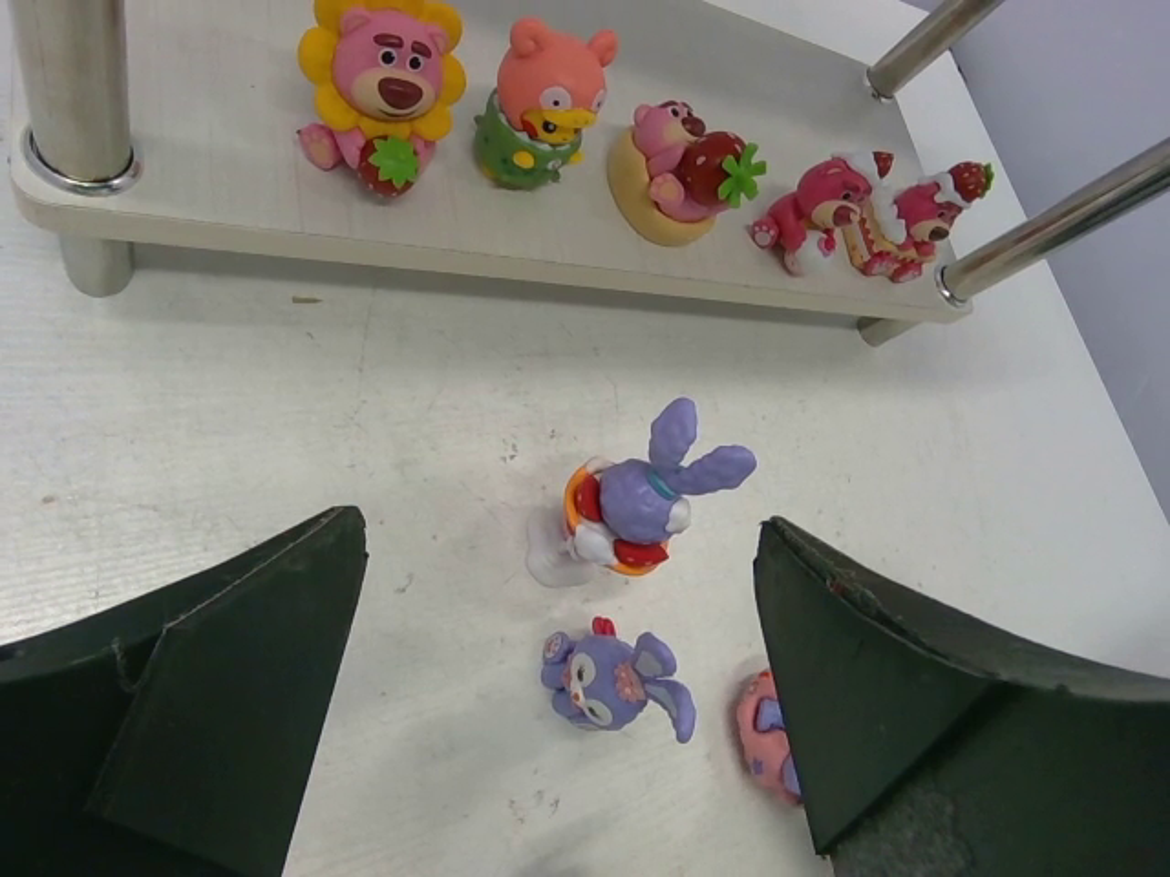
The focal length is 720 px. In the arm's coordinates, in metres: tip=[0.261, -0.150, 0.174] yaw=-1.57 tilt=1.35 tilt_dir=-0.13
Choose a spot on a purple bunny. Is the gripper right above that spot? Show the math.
Purple bunny: pixel (604, 680)
Going straight down, the gripper lands at: (367, 640)
Offset right in the picture ≈ 0.078 m
Offset up in the picture ≈ -0.014 m
Picture right, in the arm's axes = (cos(yaw), sin(yaw)) = (cos(-1.57), sin(-1.57)) = (0.001, -1.000)
Picture up, in the arm's axes = (-sin(yaw), cos(yaw)) = (1.000, 0.001)
Move = offset right * picture right + offset up * picture up = 0.078 * (0.001, -1.000) + (-0.014) * (1.000, 0.001) = (-0.014, -0.078) m
Target = tip + move = (0.261, -0.150) + (-0.014, -0.078) = (0.247, -0.228) m
Length of the move = sqrt((-0.014)^2 + (-0.078)^2) = 0.079 m
Lined up (within 0.02 m)? 0.079 >= 0.02, so no
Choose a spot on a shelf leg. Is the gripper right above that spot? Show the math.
Shelf leg: pixel (70, 41)
Going straight down, the gripper lands at: (367, 640)
Offset right in the picture ≈ -0.119 m
Offset up in the picture ≈ 0.115 m
Picture right, in the arm's axes = (cos(yaw), sin(yaw)) = (cos(-1.57), sin(-1.57)) = (0.001, -1.000)
Picture up, in the arm's axes = (-sin(yaw), cos(yaw)) = (1.000, 0.001)
Move = offset right * picture right + offset up * picture up = -0.119 * (0.001, -1.000) + 0.115 * (1.000, 0.001) = (0.115, 0.119) m
Target = tip + move = (0.261, -0.150) + (0.115, 0.119) = (0.376, -0.031) m
Length of the move = sqrt(0.115^2 + 0.119^2) = 0.165 m
Lined up (within 0.02 m)? 0.165 >= 0.02, so no
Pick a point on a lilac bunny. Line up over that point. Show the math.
Lilac bunny: pixel (644, 494)
Going straight down, the gripper lands at: (367, 640)
Offset right in the picture ≈ 0.079 m
Offset up in the picture ≈ 0.051 m
Picture right, in the arm's axes = (cos(yaw), sin(yaw)) = (cos(-1.57), sin(-1.57)) = (0.001, -1.000)
Picture up, in the arm's axes = (-sin(yaw), cos(yaw)) = (1.000, 0.001)
Move = offset right * picture right + offset up * picture up = 0.079 * (0.001, -1.000) + 0.051 * (1.000, 0.001) = (0.051, -0.079) m
Target = tip + move = (0.261, -0.150) + (0.051, -0.079) = (0.312, -0.229) m
Length of the move = sqrt(0.051^2 + (-0.079)^2) = 0.094 m
Lined up to begin with (within 0.02 m)? 0.094 >= 0.02, so no
